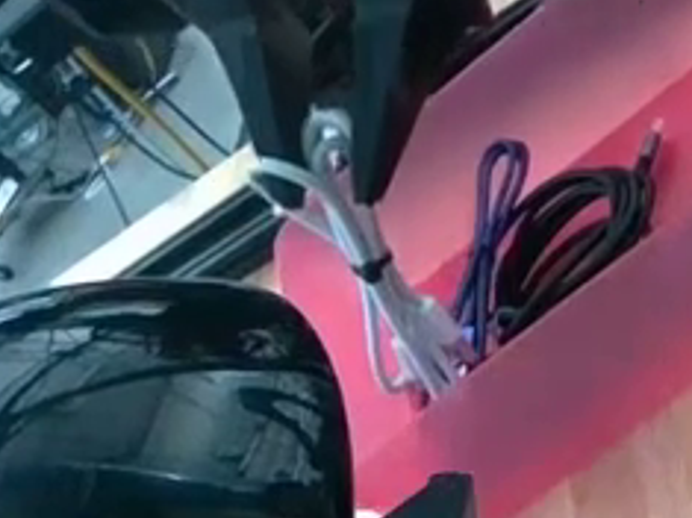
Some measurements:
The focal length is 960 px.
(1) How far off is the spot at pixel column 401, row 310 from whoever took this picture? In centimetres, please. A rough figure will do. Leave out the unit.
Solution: 30
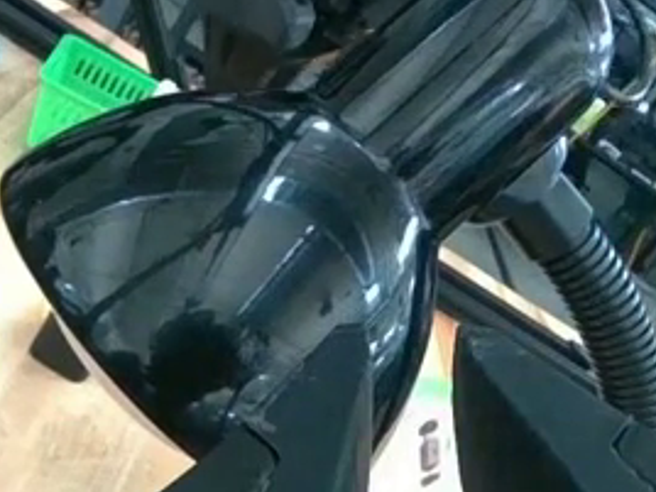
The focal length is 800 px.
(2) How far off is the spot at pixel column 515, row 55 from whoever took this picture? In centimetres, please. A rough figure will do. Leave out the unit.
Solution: 19
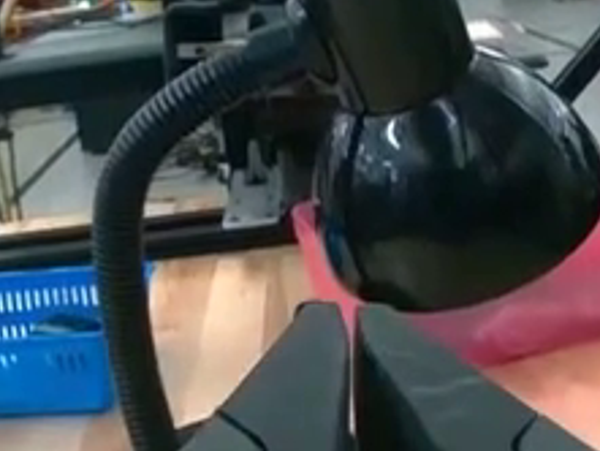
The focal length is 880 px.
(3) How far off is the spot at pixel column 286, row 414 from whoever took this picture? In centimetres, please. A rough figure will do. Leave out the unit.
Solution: 8
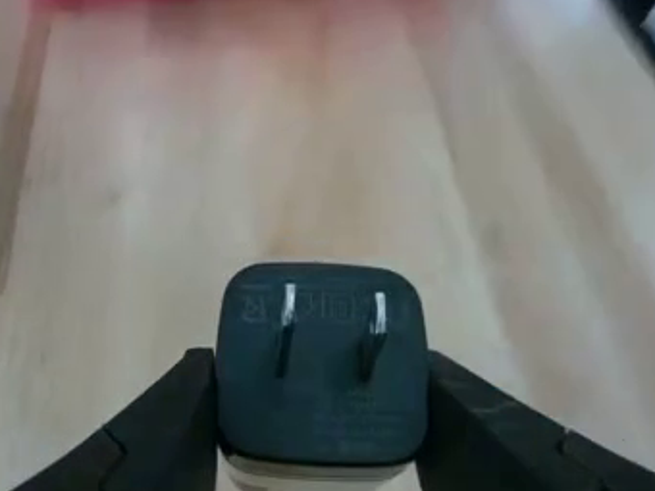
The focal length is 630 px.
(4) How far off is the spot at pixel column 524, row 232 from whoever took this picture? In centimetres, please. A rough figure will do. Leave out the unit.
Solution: 28
